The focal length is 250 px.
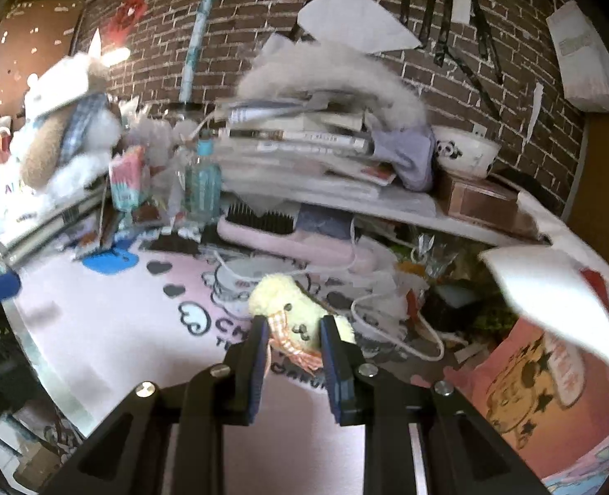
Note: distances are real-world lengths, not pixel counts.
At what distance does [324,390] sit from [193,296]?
0.140 meters

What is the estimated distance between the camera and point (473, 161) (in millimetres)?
269

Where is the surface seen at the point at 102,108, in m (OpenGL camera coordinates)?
(-0.269, 0.194, -0.220)

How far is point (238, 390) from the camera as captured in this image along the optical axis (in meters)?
0.069

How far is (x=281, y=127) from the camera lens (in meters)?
0.348

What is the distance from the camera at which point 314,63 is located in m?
0.382

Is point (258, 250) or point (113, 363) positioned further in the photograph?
point (258, 250)

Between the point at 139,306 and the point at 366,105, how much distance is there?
48.0 centimetres

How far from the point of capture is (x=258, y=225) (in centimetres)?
28.5

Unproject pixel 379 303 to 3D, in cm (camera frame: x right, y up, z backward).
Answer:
(7.9, -5.8, -25.0)

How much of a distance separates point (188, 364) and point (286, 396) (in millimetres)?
72

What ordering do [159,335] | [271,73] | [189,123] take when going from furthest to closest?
1. [189,123]
2. [271,73]
3. [159,335]

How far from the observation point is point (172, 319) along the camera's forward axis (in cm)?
18.3

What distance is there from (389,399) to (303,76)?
0.481m

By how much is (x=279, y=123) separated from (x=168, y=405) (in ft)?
1.222

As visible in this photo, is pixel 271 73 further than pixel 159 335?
Yes

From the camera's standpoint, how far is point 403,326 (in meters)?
0.231

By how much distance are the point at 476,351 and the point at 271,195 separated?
0.981ft

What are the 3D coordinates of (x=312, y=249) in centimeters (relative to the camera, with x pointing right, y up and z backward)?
(0.9, -0.3, -28.1)

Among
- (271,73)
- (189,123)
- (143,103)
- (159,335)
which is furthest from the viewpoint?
(143,103)

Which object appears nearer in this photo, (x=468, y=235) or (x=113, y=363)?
(x=113, y=363)

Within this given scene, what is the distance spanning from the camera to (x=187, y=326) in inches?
7.11

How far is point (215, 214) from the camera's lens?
33.5 cm
